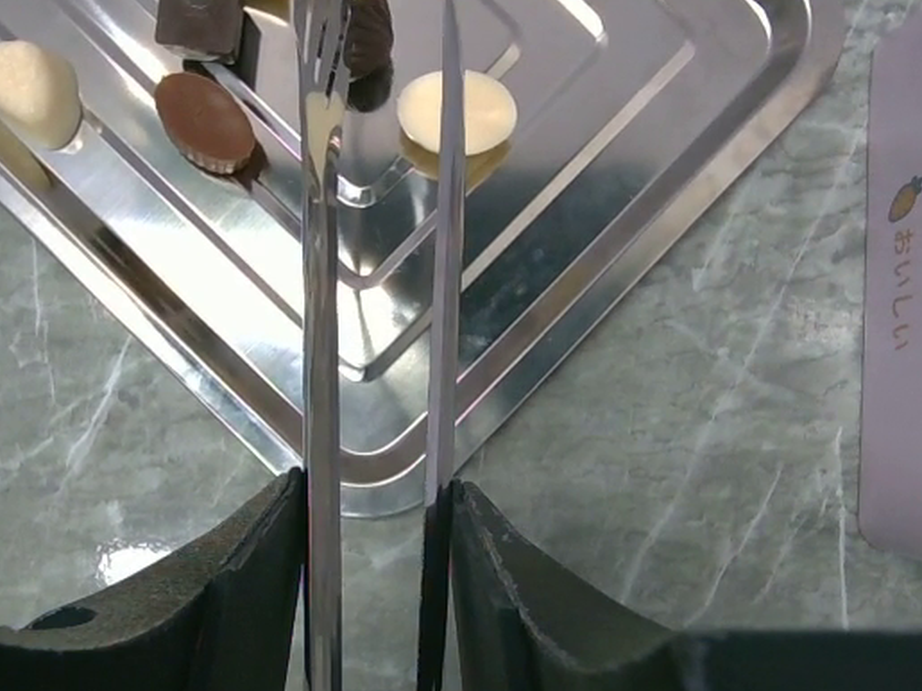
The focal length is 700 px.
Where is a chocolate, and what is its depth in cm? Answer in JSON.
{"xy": [206, 120], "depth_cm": 23.2}
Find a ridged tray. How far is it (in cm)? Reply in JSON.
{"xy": [641, 210], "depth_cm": 24.7}
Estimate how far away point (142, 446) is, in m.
0.249
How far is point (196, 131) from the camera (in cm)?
23.2
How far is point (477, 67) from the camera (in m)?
0.250
